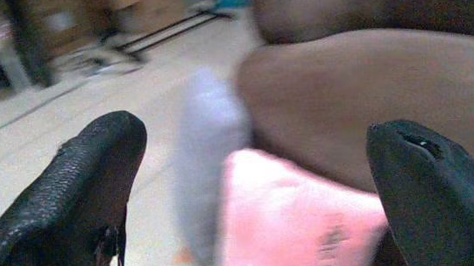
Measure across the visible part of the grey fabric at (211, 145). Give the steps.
True span ≈ 36.4 cm
Opposite edges: (191, 250), (224, 83)
Span in pixels = √((224 − 191)² + (250 − 83)²) = 170 px
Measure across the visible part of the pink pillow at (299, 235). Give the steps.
True span ≈ 24.4 cm
Opposite edges: (222, 230), (378, 242)
Span in pixels = √((378 − 222)² + (242 − 230)²) = 156 px
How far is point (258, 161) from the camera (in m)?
0.60
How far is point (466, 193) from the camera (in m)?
0.07
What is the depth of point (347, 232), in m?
0.47
